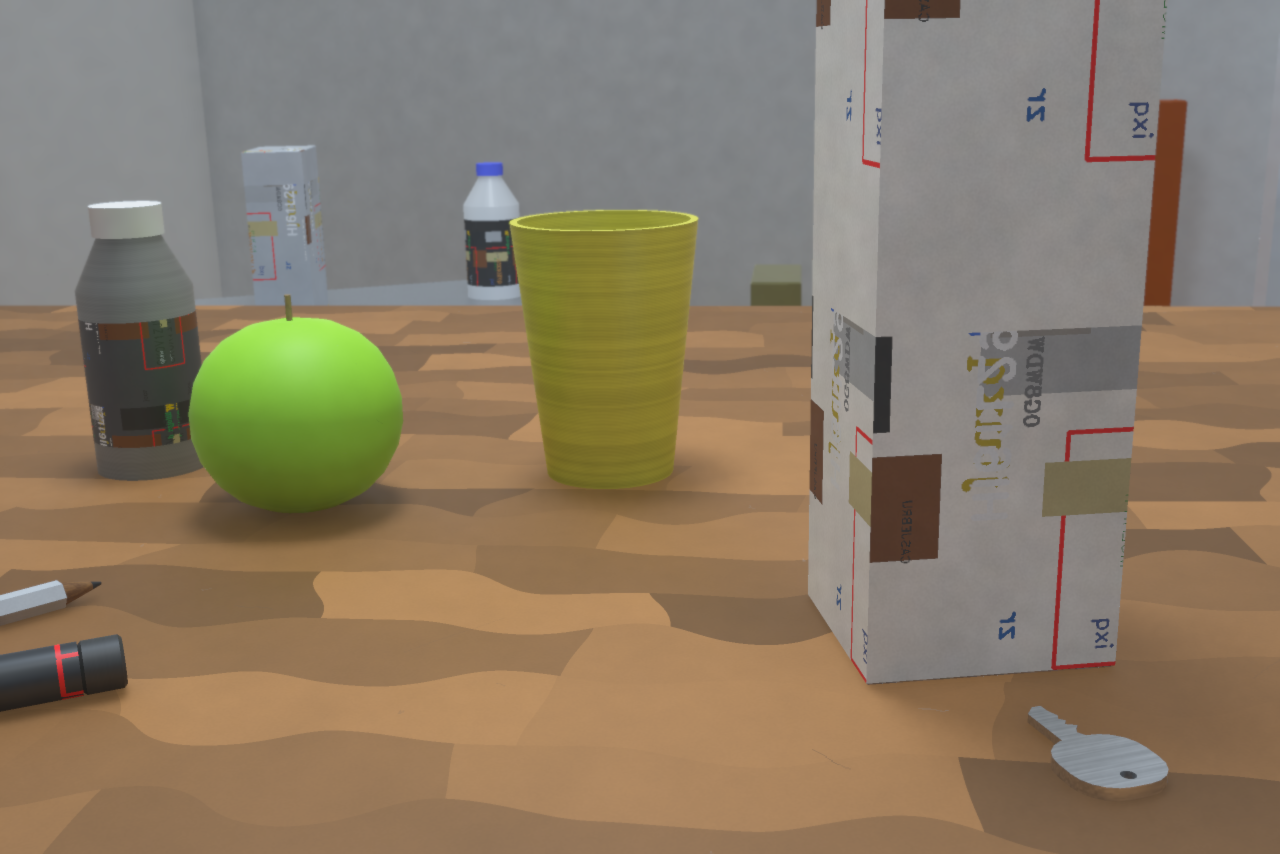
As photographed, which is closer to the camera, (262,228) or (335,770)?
(335,770)

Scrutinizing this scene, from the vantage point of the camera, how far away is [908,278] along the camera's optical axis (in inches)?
14.00

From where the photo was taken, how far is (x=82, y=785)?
0.340m

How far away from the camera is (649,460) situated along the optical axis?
0.570 meters

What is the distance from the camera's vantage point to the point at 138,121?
4146 mm

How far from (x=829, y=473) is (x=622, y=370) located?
15.5 centimetres

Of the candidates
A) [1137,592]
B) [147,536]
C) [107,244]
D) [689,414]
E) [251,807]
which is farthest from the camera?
[689,414]

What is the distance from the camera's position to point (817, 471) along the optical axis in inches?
16.88

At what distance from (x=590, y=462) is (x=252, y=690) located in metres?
0.207

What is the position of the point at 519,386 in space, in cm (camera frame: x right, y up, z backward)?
(-6.7, 2.3, -75.4)

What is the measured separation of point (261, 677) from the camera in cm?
39.8

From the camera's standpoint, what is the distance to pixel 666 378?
563 mm

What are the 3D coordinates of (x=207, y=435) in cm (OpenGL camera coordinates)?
(-16.5, -0.3, -51.4)

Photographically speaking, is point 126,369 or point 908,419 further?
point 126,369

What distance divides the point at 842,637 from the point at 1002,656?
0.048m

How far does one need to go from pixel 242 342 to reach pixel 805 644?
0.250 m

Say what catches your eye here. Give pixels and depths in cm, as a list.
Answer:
- cup [606, 338]: 54.4 cm
- key [1100, 761]: 33.4 cm

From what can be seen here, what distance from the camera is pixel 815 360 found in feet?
1.391
